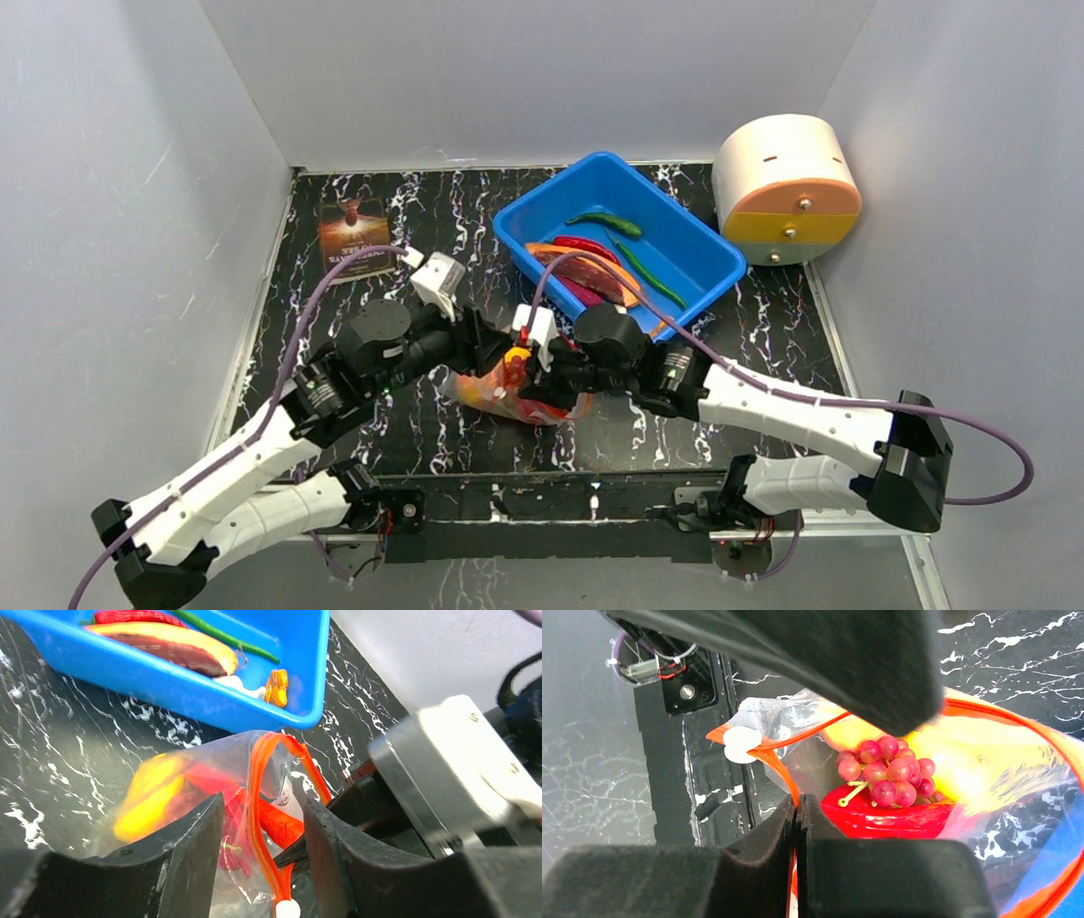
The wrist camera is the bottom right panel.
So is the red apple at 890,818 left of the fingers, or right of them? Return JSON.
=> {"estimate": "right"}
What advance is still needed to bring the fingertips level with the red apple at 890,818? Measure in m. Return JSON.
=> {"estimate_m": 0.013}
